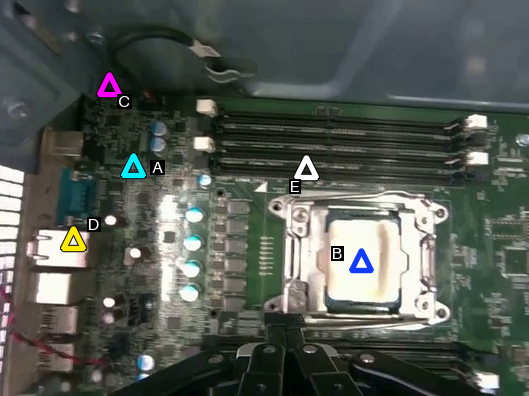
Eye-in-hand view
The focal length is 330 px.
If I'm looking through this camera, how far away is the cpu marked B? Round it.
Roughly 18cm.
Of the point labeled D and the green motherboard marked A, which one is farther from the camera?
The green motherboard marked A.
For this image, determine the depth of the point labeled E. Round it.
Roughly 19cm.
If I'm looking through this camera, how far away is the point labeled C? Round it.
Roughly 18cm.
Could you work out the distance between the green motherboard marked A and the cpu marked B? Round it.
Roughly 14cm.
